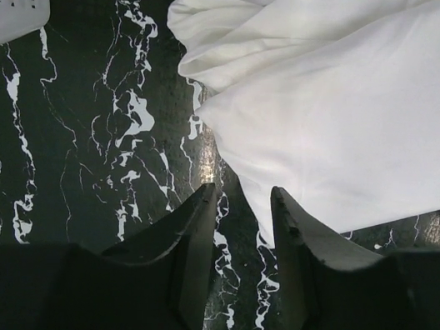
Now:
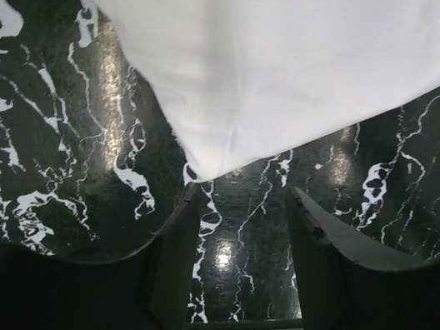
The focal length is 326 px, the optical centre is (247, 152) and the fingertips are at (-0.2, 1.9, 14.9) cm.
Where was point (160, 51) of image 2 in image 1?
[244, 152]
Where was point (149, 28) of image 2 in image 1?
[237, 137]
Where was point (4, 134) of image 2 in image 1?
[132, 195]
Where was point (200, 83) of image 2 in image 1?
[271, 176]
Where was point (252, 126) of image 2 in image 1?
[313, 210]
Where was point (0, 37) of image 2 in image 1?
[139, 131]
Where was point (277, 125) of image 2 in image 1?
[336, 212]
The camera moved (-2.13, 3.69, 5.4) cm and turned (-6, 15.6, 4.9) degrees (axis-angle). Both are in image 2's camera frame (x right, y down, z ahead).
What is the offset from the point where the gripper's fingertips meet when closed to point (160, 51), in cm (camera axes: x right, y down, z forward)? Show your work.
Same point in image 1: (244, 152)
Lens distortion: small
With the camera's turn undone = (244, 152) rotated by (6, -15.6, -4.9) degrees = (151, 121)
Parallax in y = 121 - 51 = 70 px
Pixels from centre = 121 - 152 = -31 px
Depth = (focal length * move down - pixels from centre * move ahead) / parallax = (326 * 3.69 - (-31) * 5.4) / 70 = (1202.94 - (-167.4)) / 70 = 1370.34 / 70 = 19.6 cm
Right of the camera = (x - centre x) * depth / focal length = (160 - 247) * 19.6 / 326 = -5.2 cm
Down from the camera = (y - centre y) * depth / focal length = (51 - 152) * 19.6 / 326 = -6.1 cm
Offset = (right, down, depth) - fingertips = (-5.2, -6.1, 19.6) - (-0.2, 1.9, 14.9) = (-5.0, -8.0, 4.7) cm
Between the fingers? no
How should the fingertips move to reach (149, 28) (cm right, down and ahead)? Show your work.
Same point in image 1: (237, 137)
Lens distortion: small
With the camera's turn undone = (237, 137) rotated by (6, -15.6, -4.9) degrees = (142, 106)
Parallax in y = 106 - 28 = 78 px
Pixels from centre = 106 - 152 = -46 px
Depth = (focal length * move down - pixels from centre * move ahead) / parallax = (326 * 3.69 - (-46) * 5.4) / 78 = (1202.94 - (-248.4)) / 78 = 1451.34 / 78 = 18.6 cm
Right of the camera = (x - centre x) * depth / focal length = (149 - 247) * 18.6 / 326 = -5.6 cm
Down from the camera = (y - centre y) * depth / focal length = (28 - 152) * 18.6 / 326 = -7.1 cm
Offset = (right, down, depth) - fingertips = (-5.6, -7.1, 18.6) - (-0.2, 1.9, 14.9) = (-5.4, -9.0, 3.7) cm
Between the fingers? no
